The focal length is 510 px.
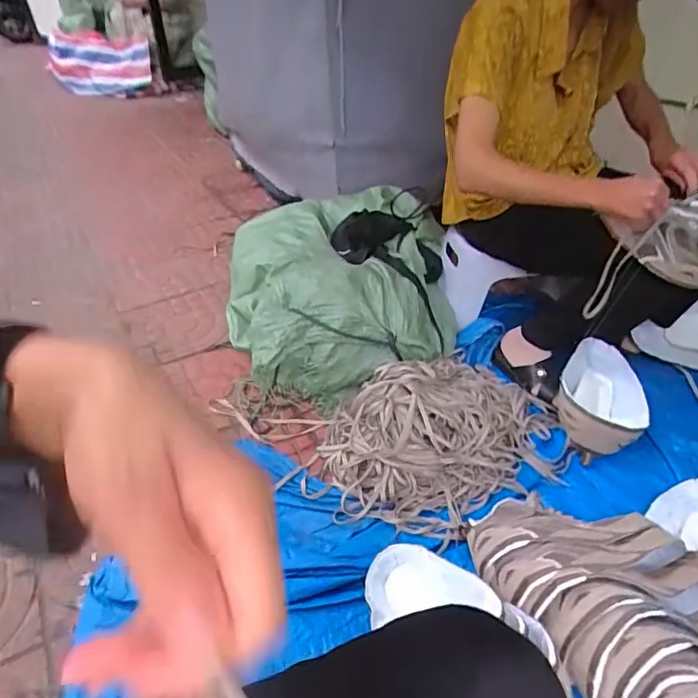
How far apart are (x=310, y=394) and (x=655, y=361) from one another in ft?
2.555

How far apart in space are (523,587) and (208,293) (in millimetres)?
1068

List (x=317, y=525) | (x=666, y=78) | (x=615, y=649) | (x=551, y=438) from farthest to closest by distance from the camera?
(x=666, y=78), (x=551, y=438), (x=317, y=525), (x=615, y=649)

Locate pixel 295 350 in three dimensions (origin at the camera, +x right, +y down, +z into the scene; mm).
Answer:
(-106, 4, 1021)

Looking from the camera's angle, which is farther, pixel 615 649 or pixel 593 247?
pixel 593 247

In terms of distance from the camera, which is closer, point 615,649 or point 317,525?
point 615,649

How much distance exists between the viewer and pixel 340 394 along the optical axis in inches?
41.99

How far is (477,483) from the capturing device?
88.3 cm

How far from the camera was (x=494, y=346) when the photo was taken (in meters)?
1.137

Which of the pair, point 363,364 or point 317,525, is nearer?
point 317,525

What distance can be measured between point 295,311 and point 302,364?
0.108 m

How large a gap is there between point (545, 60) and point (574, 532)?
2.416ft

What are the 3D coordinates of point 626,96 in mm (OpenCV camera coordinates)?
(558, -508, 1029)

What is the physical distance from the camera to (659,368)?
1136mm

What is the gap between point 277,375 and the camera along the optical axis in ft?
3.491

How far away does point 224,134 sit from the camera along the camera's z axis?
261.7 cm

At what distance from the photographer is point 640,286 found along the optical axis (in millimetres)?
918

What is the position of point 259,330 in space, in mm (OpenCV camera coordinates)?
(-177, -37, 1015)

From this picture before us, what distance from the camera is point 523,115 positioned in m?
0.880

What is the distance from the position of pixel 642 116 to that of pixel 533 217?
34.9cm

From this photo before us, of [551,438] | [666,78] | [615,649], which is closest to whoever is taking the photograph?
[615,649]

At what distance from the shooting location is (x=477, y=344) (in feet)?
3.755

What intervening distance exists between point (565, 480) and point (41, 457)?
0.883m
